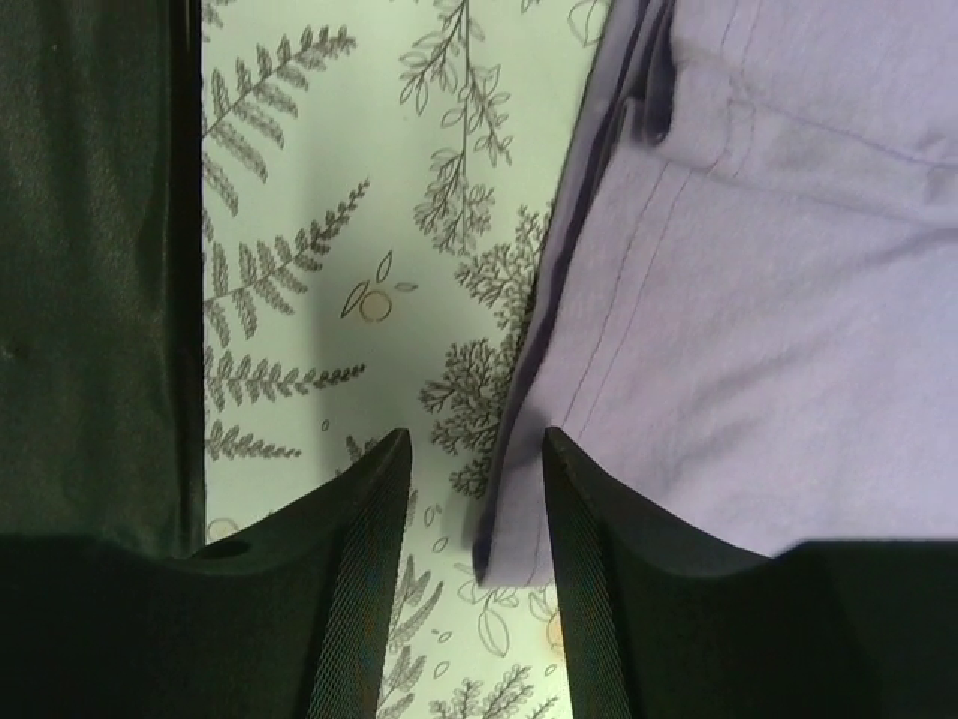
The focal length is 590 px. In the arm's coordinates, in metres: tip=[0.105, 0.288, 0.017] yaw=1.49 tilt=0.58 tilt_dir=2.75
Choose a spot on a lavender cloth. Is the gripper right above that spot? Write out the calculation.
Lavender cloth: at (750, 360)
Going straight down, the gripper lands at: (469, 429)
Offset right in the picture: about 0.080 m
Offset up in the picture: about 0.016 m
Picture right, in the arm's axes = (cos(yaw), sin(yaw)) = (cos(1.49), sin(1.49)) = (0.081, 0.997)
Picture up, in the arm's axes = (-sin(yaw), cos(yaw)) = (-0.997, 0.081)
Move = offset right * picture right + offset up * picture up = 0.080 * (0.081, 0.997) + 0.016 * (-0.997, 0.081) = (-0.009, 0.081) m
Goal = tip + move = (0.105, 0.288) + (-0.009, 0.081) = (0.096, 0.369) m
Distance to move = sqrt((-0.009)^2 + 0.081^2) = 0.081 m
Lined up (within 0.02 m)? 0.081 >= 0.02, so no
